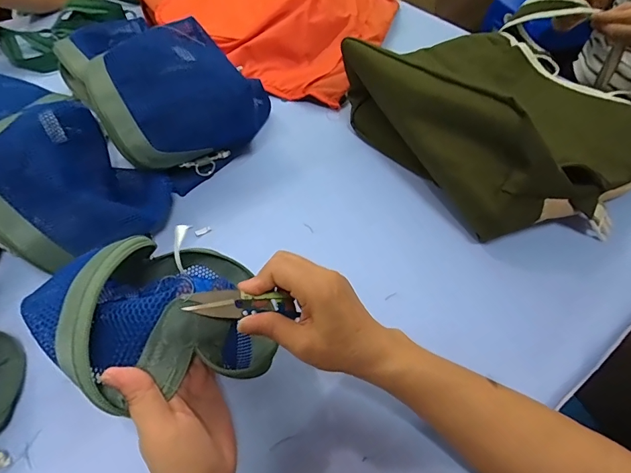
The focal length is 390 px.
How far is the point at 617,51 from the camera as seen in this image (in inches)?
27.94

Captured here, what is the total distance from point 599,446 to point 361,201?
352 millimetres

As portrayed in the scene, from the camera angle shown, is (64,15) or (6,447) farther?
(64,15)

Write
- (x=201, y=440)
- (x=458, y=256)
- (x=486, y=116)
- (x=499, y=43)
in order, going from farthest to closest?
(x=499, y=43) → (x=458, y=256) → (x=486, y=116) → (x=201, y=440)

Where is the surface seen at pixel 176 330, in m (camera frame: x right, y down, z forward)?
(-0.096, 0.065, 0.283)

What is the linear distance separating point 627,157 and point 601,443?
378 millimetres

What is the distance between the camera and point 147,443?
252 mm

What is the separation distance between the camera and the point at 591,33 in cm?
84.1

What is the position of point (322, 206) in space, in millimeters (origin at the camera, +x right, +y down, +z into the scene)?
(10, -39, 514)

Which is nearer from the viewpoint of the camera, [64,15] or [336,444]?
[336,444]

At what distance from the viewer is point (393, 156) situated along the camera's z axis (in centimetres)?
56.8

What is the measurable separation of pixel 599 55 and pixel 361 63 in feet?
2.128

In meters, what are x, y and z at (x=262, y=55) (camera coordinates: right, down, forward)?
(-0.090, -0.319, 0.698)

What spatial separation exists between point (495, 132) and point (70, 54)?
0.625m

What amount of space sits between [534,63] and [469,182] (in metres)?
0.384

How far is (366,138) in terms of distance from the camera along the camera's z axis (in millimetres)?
592

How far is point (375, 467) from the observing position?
1.066 feet

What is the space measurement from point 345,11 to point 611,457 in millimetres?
761

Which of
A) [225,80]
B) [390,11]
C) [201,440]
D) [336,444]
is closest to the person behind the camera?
[201,440]

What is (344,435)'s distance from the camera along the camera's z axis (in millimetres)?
342

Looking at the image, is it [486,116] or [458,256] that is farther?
[458,256]

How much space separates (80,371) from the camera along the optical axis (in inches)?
9.87

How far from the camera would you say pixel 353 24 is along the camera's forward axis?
0.735m
